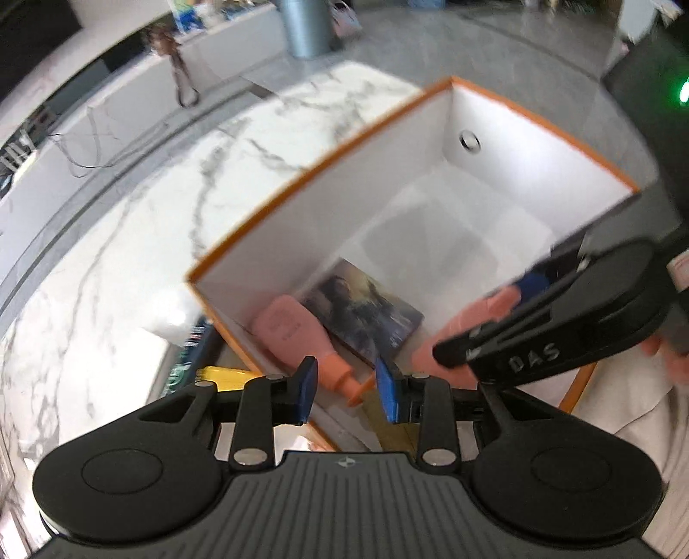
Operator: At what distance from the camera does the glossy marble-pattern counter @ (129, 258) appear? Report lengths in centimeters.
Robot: 34.5 centimeters.
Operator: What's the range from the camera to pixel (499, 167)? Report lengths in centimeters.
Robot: 29.3 centimeters.
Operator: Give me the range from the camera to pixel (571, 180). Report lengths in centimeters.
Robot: 23.2 centimeters.
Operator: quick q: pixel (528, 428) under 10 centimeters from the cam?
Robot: Yes.
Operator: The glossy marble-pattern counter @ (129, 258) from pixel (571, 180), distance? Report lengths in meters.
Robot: 0.504 meters.
